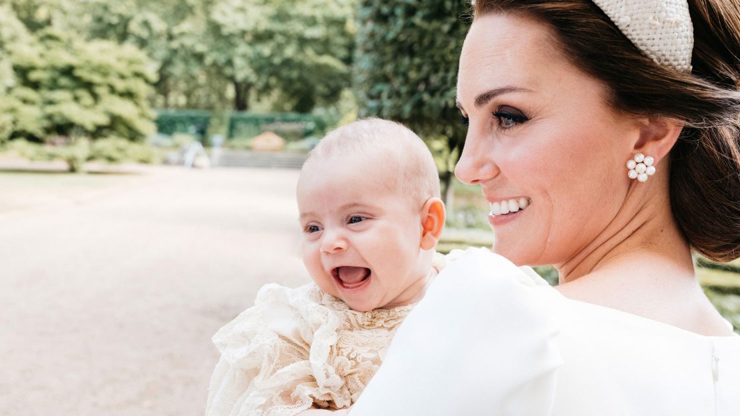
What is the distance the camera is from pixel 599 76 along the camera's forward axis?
137 centimetres

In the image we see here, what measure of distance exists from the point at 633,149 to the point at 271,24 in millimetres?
35585

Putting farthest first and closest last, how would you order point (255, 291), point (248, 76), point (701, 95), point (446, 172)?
1. point (248, 76)
2. point (446, 172)
3. point (255, 291)
4. point (701, 95)

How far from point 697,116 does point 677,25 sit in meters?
0.19

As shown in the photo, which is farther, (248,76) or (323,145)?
(248,76)

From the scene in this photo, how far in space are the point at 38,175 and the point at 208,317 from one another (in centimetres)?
1547

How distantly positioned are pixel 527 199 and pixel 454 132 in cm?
655

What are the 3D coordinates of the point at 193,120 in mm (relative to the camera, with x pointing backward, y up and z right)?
(-37250, 4801, -9693)

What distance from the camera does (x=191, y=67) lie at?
1433 inches

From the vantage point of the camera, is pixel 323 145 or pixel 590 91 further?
pixel 323 145

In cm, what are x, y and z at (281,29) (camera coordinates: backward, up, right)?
(-3528, 928, -462)

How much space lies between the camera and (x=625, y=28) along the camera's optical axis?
1374 millimetres

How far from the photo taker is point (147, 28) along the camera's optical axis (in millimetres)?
35469

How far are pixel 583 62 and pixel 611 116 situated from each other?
124 mm

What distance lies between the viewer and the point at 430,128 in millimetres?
7836

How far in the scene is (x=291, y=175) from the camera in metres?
27.0

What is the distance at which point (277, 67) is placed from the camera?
1444 inches

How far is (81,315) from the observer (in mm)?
6727

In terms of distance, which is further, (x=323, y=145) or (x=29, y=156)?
(x=29, y=156)

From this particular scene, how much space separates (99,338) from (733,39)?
584cm

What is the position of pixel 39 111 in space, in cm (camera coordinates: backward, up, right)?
(-2098, 299, -1021)

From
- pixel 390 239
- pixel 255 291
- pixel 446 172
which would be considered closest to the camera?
pixel 390 239

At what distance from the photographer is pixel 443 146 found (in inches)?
392
